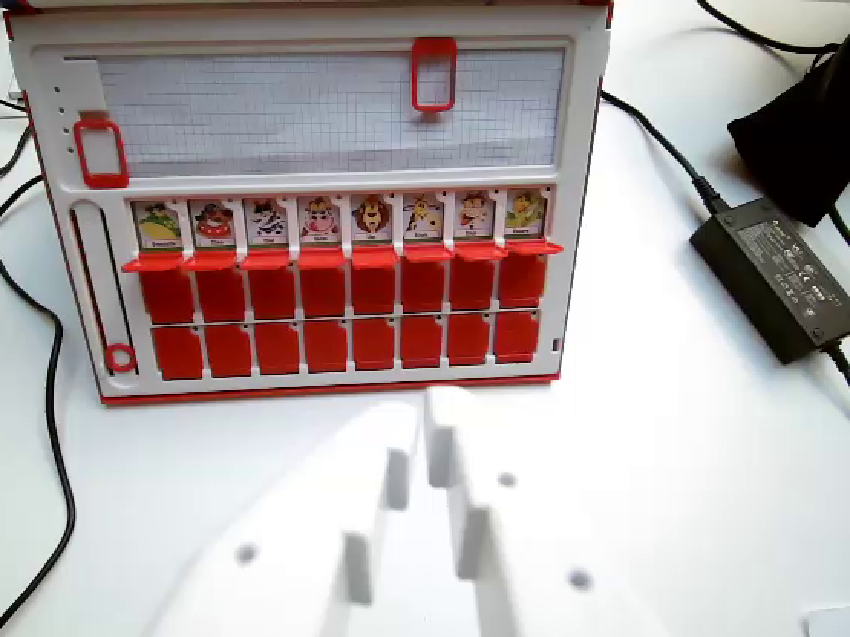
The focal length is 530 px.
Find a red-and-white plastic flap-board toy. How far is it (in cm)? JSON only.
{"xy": [310, 195], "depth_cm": 30.4}
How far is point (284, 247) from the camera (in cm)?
31.7
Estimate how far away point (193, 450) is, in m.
0.341
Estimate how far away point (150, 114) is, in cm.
28.3
